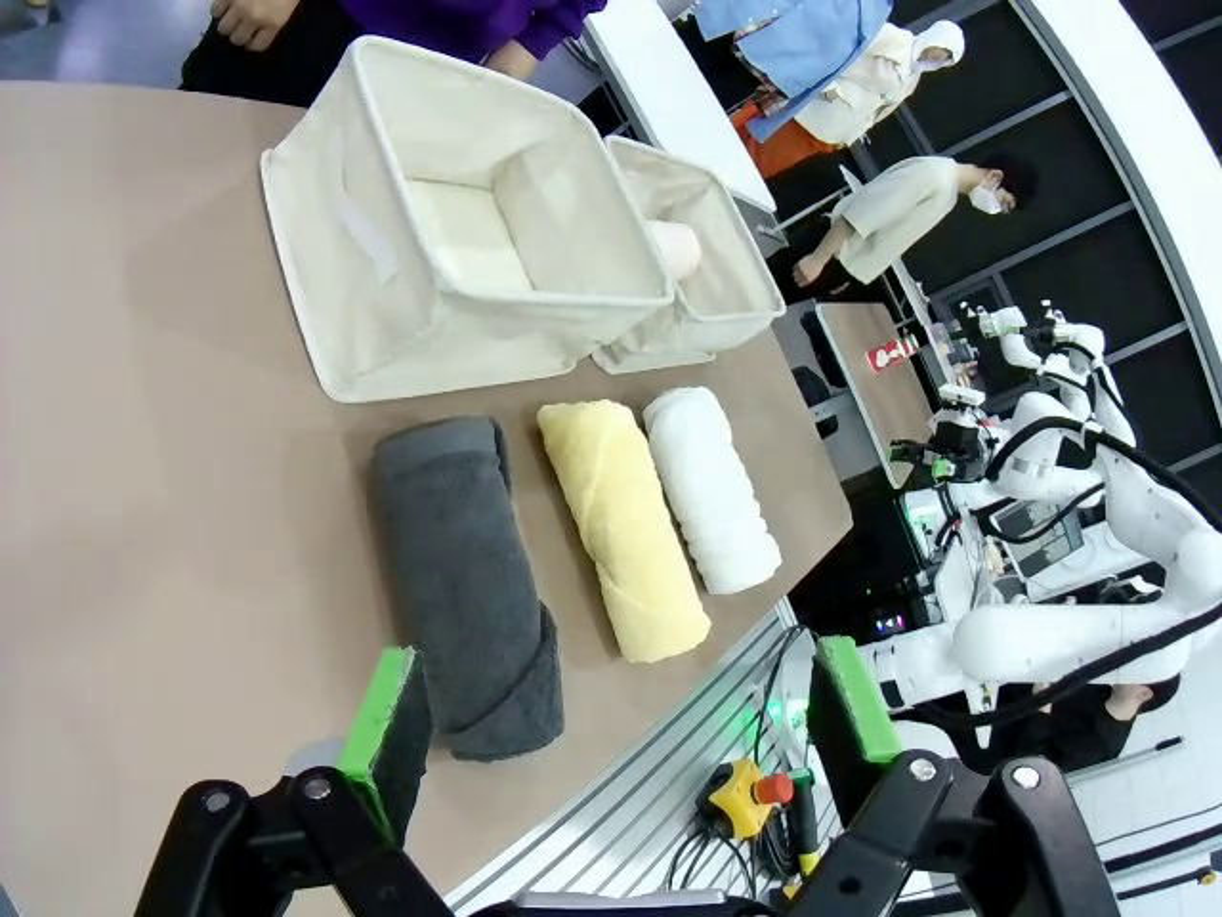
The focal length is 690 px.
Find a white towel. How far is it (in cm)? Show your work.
Location: (711, 495)
Edges: (670, 392), (748, 588)
Span in the image = sqrt((748 - 670)^2 + (588 - 392)^2) = 211 px
Physical span ≈ 20.6 cm
Distance = focal length * physical span / span in the image = 690 * 20.6 / 211 = 67.4 cm
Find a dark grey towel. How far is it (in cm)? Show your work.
Location: (478, 619)
Edges: (423, 427), (512, 755)
Span in the image = sqrt((512 - 423)^2 + (755 - 427)^2) = 340 px
Physical span ≈ 20.0 cm
Distance = focal length * physical span / span in the image = 690 * 20.0 / 340 = 40.6 cm
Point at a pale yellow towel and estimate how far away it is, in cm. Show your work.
Location: (596, 444)
Edges: (580, 403), (674, 654)
Span in the image = sqrt((674 - 580)^2 + (654 - 403)^2) = 268 px
Physical span ≈ 21.2 cm
Distance = focal length * physical span / span in the image = 690 * 21.2 / 268 = 54.6 cm
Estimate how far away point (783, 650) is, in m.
1.08
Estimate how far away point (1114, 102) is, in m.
2.91
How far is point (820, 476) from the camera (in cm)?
108.3
